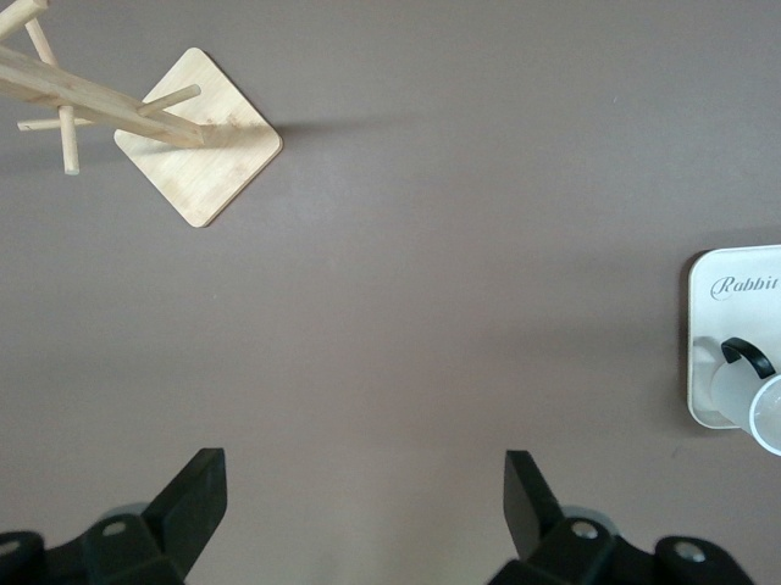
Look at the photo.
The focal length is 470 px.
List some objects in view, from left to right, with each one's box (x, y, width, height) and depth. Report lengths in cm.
1. wooden mug rack: [0, 0, 282, 227]; 56.8 cm
2. white tray: [687, 245, 94, 184]; 55.4 cm
3. white mug: [710, 338, 71, 118]; 50.6 cm

